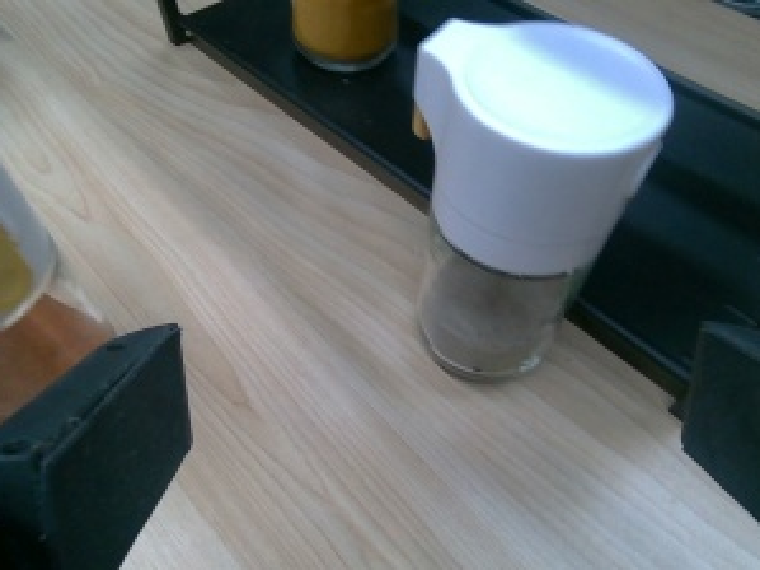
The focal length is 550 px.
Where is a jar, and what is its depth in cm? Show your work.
Location: (341, 29)
Endpoints: (293, 36), (395, 36)
Apparent span = 395 - 293 = 102 px
Real span: about 6.2 cm
Distance from the camera = focal length * real span / apparent span = 550 * 6.2 / 102 = 33.4 cm
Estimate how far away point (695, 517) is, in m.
0.210
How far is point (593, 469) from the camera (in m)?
0.220
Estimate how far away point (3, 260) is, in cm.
13.6
